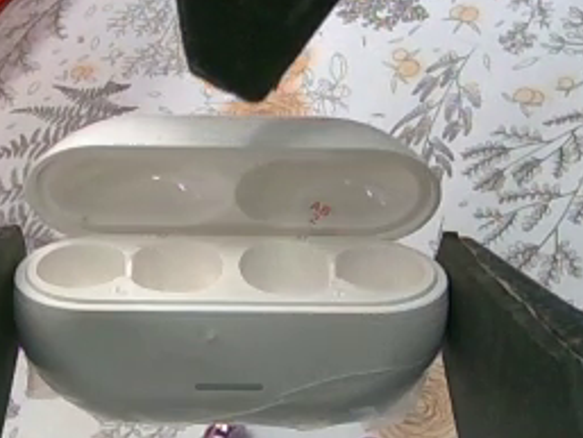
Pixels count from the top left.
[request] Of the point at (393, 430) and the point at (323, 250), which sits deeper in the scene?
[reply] point at (393, 430)
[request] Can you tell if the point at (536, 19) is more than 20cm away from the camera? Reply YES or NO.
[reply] YES
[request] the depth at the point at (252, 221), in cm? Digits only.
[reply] 14.2
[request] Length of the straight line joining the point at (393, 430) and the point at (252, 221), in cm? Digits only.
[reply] 21.7
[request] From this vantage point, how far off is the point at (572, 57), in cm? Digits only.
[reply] 43.3
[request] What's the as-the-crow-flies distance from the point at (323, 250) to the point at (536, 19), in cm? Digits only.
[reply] 35.3
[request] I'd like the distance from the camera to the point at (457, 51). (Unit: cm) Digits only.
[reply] 45.1
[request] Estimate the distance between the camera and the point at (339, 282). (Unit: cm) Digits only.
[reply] 13.5
